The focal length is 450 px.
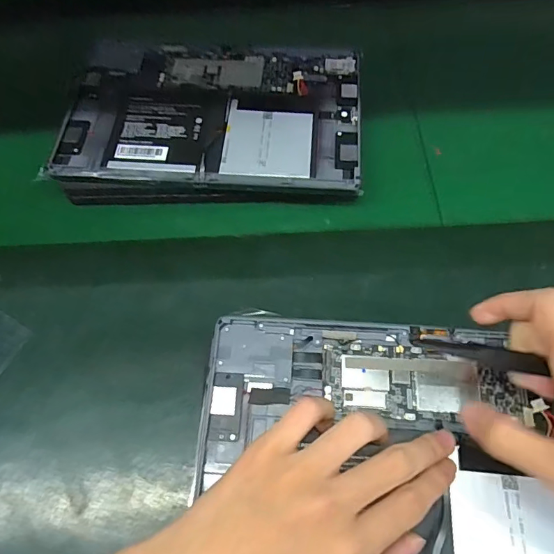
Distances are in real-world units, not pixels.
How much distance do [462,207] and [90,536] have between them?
1.158 feet

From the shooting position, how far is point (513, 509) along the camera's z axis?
247 mm

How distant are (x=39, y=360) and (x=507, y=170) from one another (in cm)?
40.7

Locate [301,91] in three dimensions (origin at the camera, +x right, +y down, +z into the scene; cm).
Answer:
(2.2, -16.8, 41.1)

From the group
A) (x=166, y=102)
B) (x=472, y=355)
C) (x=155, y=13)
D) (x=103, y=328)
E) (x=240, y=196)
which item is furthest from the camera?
(x=155, y=13)

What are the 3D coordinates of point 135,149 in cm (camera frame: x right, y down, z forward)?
(-12.0, -10.8, 38.4)

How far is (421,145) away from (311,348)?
0.746 feet

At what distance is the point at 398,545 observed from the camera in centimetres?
22.4

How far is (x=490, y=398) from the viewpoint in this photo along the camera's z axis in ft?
0.90

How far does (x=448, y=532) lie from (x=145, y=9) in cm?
73.9

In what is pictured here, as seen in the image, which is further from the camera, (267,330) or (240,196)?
(240,196)

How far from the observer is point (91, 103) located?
1.346ft

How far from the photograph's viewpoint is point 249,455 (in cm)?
22.9

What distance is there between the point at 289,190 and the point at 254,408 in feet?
0.58

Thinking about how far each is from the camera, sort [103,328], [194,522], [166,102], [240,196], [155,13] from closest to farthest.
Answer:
[194,522] < [103,328] < [240,196] < [166,102] < [155,13]

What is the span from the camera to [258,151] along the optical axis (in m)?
0.38

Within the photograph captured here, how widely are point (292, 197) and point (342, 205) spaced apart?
0.140 ft

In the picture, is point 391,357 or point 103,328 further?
point 103,328

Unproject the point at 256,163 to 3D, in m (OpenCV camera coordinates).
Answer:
(-0.017, -0.094, 0.375)

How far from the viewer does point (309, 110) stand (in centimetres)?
40.1

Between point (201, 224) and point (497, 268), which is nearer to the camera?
point (497, 268)

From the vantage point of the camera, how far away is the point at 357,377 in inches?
11.01

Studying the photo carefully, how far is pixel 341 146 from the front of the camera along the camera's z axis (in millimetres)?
381
